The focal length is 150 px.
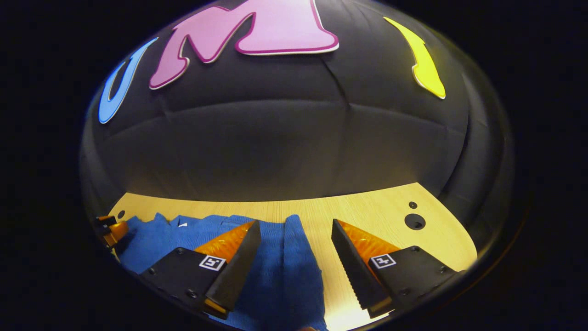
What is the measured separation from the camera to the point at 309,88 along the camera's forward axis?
19.3 centimetres

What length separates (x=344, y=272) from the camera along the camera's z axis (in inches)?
6.47

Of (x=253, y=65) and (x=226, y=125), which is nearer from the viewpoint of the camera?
(x=253, y=65)

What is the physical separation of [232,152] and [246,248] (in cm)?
19.9

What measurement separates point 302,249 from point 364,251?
5.44 inches

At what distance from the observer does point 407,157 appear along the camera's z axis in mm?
292

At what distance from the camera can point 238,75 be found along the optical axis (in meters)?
0.169

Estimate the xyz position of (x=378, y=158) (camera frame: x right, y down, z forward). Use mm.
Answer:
(181, -27, 285)

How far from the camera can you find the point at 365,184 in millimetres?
332

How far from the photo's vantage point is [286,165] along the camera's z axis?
11.01 inches

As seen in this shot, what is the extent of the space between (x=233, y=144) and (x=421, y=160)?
0.472 m

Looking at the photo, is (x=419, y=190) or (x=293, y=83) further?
(x=419, y=190)

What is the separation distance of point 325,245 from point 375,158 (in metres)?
0.224

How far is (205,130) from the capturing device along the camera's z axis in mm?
220

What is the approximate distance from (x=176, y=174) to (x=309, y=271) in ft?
1.176

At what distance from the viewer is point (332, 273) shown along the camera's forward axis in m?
0.166

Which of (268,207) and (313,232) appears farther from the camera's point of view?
(268,207)

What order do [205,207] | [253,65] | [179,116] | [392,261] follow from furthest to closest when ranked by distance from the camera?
[205,207]
[179,116]
[253,65]
[392,261]

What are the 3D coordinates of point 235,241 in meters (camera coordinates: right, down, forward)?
(-0.051, 0.070, 0.106)

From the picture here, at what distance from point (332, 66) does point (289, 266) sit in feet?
1.110

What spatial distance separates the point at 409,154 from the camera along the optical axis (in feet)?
0.935

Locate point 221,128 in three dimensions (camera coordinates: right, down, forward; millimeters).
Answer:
(-126, -78, 222)

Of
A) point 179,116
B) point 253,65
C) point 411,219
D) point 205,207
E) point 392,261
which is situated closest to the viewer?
point 392,261
